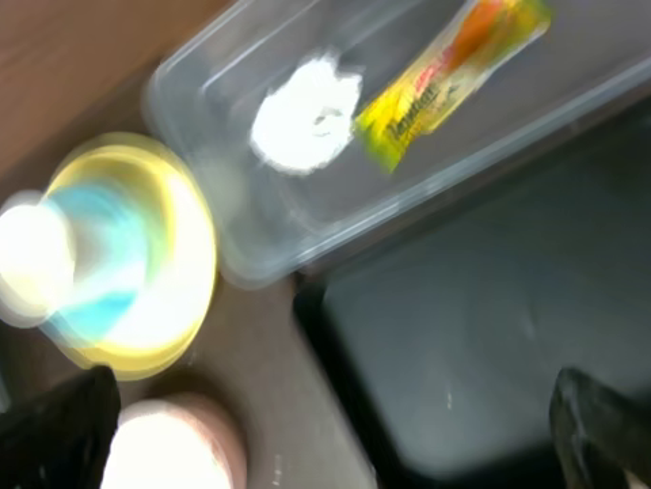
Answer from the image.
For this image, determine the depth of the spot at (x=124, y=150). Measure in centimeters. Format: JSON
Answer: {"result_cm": 36}
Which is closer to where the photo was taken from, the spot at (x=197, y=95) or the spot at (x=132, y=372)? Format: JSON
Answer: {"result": "spot at (x=197, y=95)"}
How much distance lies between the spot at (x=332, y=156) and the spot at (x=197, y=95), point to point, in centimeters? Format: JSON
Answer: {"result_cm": 10}
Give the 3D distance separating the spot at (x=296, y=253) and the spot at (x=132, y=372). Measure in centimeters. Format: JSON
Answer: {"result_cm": 24}
